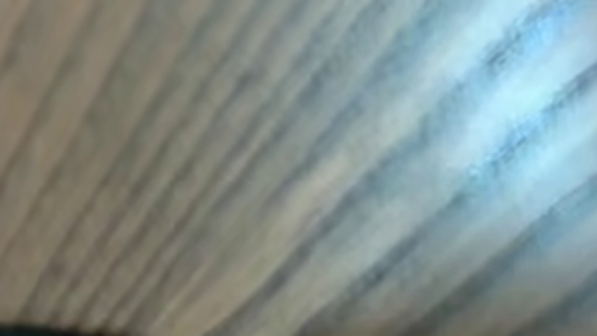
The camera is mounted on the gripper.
Could you estimate how far the spot at pixel column 90, row 330 is from the camera? Approximately 12.1 centimetres
I want to know how far the spot at pixel column 202, row 264 is from the camera. Approximately 10.8 centimetres
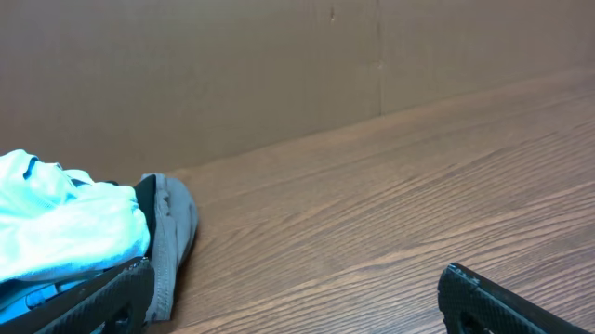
Could you estimate how far the spot at pixel column 193, row 198 is from the camera? Approximately 49.2 centimetres
I want to know how far the spot at pixel column 528, row 43 is from the camera. Approximately 71.2 centimetres
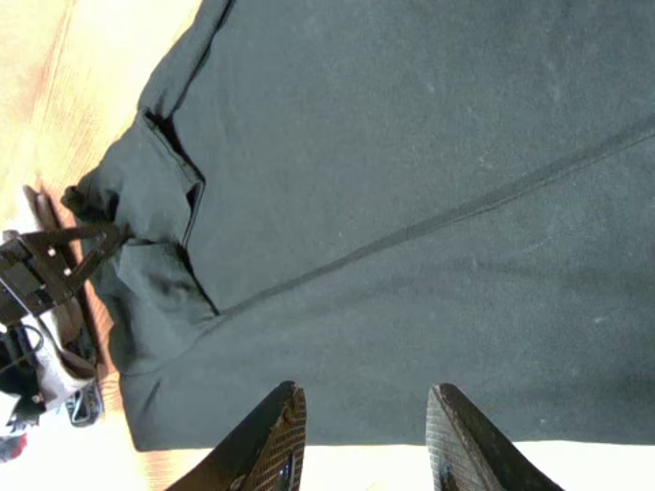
Could you estimate how far the spot at pixel column 550, row 403 is from the camera? Approximately 20.8 centimetres
I want to know how far the spot at pixel column 597, row 32 is from the camera. Approximately 17.2 centimetres
